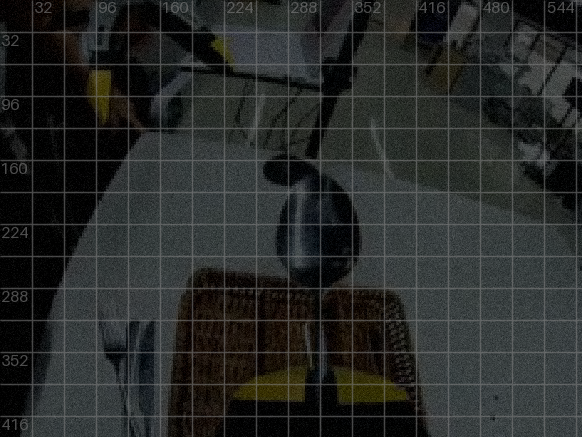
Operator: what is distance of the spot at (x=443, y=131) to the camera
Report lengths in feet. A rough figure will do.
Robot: 11 feet
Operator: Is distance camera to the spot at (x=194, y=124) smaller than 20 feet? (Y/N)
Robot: Y
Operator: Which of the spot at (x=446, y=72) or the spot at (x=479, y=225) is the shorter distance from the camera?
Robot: the spot at (x=479, y=225)
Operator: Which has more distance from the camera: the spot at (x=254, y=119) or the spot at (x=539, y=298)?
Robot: the spot at (x=254, y=119)
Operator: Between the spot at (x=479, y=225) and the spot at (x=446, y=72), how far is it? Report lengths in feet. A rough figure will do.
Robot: 16 feet
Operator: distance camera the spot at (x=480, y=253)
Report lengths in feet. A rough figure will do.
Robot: 2 feet
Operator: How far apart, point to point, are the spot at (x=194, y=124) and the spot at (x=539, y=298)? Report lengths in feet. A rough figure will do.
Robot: 7 feet
